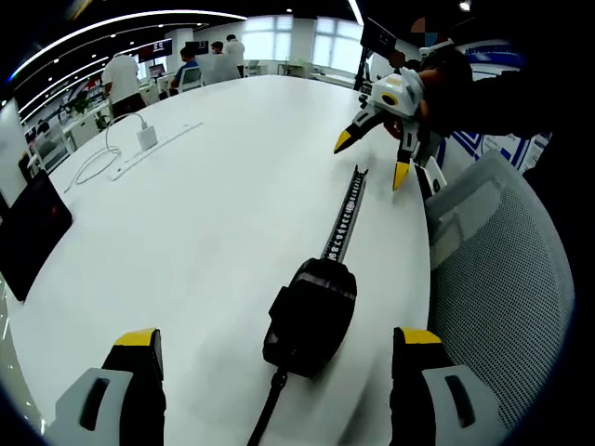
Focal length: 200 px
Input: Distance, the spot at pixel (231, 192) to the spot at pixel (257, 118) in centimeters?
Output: about 34.1cm
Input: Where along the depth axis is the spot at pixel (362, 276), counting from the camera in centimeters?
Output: about 21.4cm
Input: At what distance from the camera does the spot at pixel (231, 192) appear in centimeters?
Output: about 27.8cm
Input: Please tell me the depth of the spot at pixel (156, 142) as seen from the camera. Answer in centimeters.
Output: about 36.5cm
